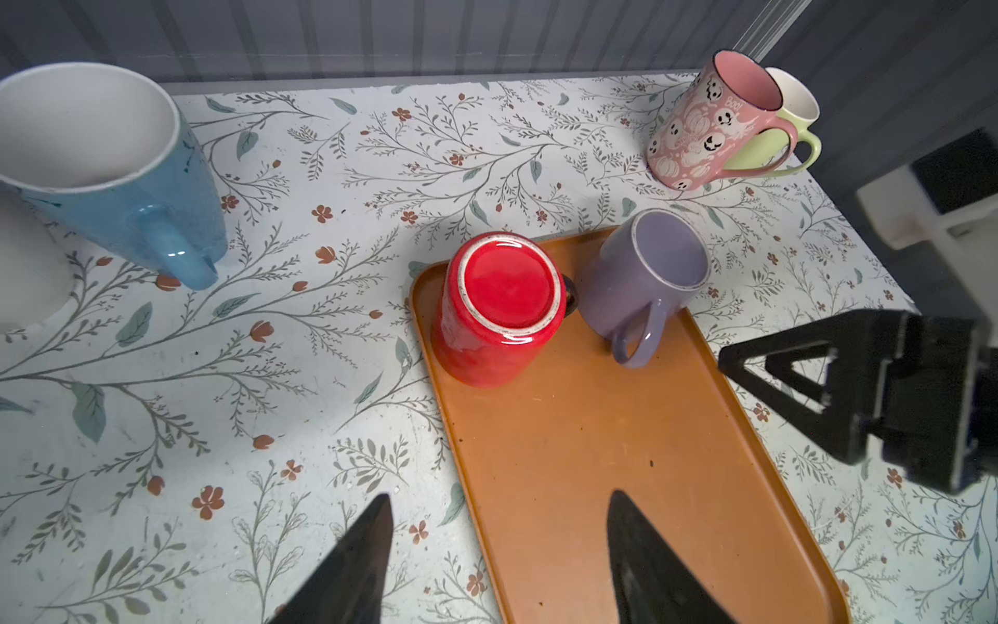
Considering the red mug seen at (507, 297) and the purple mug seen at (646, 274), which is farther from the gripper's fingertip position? the purple mug
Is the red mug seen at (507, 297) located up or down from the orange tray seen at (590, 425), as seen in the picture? up
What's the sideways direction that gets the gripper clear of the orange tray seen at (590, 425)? left
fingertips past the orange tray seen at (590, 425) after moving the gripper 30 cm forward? yes
